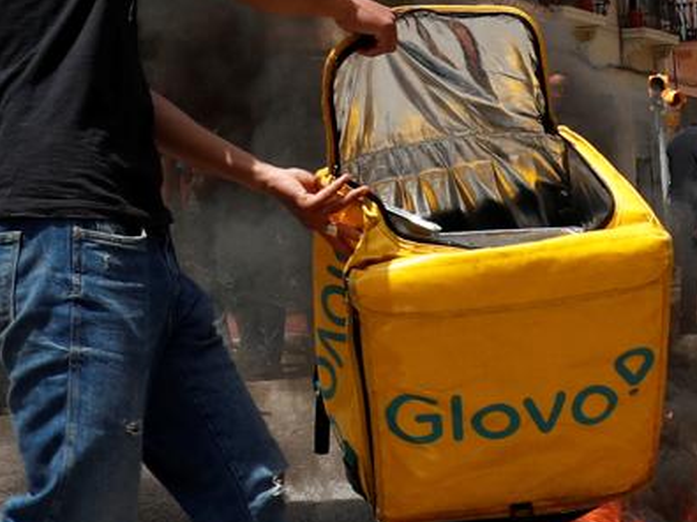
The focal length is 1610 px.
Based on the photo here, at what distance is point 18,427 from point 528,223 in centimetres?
116

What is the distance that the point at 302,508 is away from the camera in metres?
4.83

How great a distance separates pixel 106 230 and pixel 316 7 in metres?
0.42

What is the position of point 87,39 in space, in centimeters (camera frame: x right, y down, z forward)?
(-35, -31, 233)

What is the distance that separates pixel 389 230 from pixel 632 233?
356 mm

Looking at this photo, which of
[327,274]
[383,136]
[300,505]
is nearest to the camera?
[327,274]

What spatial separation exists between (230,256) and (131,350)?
3.27 m

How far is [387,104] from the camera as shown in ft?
11.2

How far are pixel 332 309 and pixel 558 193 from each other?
600 mm

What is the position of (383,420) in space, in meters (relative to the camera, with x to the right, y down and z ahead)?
(0.05, 0.23, 2.36)

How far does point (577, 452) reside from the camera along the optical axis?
240cm

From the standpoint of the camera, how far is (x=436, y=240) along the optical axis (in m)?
2.38

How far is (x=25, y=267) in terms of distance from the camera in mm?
2277

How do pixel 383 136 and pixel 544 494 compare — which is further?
pixel 383 136

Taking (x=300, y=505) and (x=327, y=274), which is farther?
(x=300, y=505)

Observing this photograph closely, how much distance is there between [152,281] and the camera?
2335 millimetres

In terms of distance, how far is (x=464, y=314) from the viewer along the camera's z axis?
229 centimetres

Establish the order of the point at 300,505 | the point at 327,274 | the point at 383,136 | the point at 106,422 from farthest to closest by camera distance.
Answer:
the point at 300,505
the point at 383,136
the point at 327,274
the point at 106,422

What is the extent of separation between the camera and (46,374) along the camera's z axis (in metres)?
2.25

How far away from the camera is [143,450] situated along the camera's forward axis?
2.40 meters

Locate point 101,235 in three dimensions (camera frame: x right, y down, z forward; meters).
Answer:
(-0.33, -0.03, 2.28)

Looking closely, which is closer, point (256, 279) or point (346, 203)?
point (346, 203)

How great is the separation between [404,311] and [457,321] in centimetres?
8
